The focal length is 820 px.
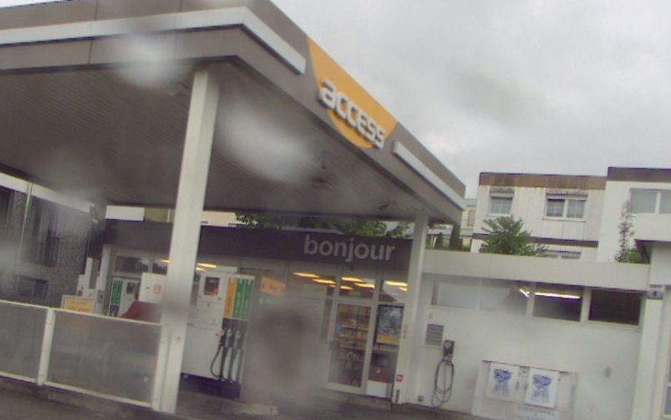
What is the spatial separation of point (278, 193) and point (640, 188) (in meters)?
25.4

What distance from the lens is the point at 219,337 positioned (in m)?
13.3

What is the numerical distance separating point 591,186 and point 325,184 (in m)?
27.8

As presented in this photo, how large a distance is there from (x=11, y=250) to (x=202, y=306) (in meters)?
15.5

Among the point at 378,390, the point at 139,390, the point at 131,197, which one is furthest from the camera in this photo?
the point at 131,197

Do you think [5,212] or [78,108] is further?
[5,212]

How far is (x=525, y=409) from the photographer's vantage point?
1703cm

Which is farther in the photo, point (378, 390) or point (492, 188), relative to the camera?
point (492, 188)

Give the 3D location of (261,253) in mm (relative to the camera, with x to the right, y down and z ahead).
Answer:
(-1875, 1044, 20505)

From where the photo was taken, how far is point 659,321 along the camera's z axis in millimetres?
16884

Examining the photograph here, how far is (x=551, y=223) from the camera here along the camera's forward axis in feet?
138

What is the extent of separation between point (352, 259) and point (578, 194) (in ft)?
82.5

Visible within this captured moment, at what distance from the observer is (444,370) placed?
1870cm

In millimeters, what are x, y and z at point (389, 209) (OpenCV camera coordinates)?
(1161, 15, 18840)

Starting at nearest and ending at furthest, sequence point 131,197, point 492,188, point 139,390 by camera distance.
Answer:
point 139,390 → point 131,197 → point 492,188

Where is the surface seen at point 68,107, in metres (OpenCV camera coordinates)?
(-4.58, -1.73, 13.73)

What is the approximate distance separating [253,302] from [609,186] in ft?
98.6

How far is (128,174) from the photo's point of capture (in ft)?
61.4

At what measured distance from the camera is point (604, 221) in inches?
1558

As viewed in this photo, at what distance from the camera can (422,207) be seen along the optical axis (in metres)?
18.5

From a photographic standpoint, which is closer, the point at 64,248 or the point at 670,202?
the point at 64,248

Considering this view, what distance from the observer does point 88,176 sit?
63.9ft

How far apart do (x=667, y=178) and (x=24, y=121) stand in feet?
103
